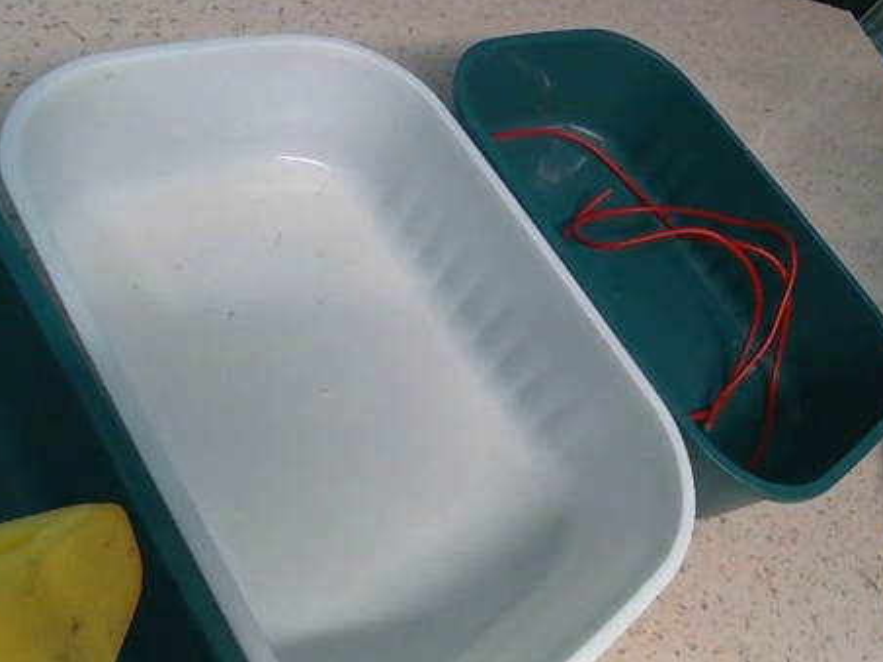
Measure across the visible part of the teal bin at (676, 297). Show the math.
Real span ≈ 24.8 cm
Edge pixels: (559, 33), (832, 485)
Apparent span = √((832 − 559)² + (485 − 33)²) = 528 px
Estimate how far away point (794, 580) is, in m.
0.344
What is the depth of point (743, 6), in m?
0.680
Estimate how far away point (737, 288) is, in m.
0.420
